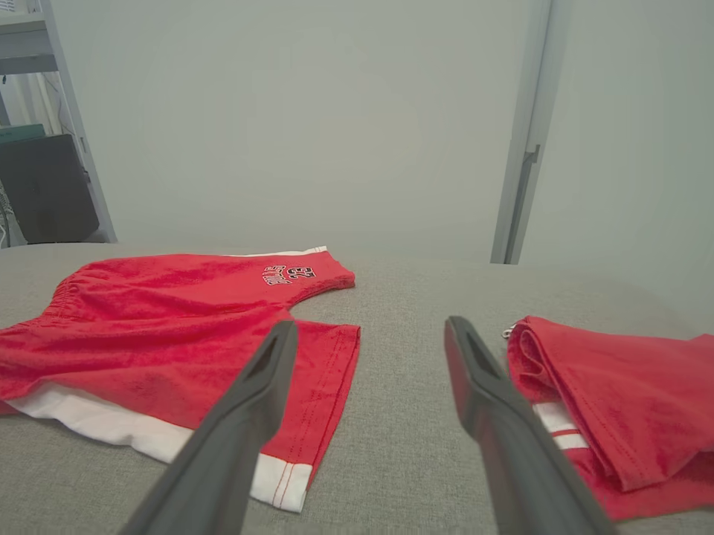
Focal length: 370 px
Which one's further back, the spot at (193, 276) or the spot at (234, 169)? spot at (234, 169)
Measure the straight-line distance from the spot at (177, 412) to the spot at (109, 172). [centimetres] 90.7
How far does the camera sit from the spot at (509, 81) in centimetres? 72.1
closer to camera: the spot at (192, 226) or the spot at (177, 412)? spot at (177, 412)
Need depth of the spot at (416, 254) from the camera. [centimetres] 87.9
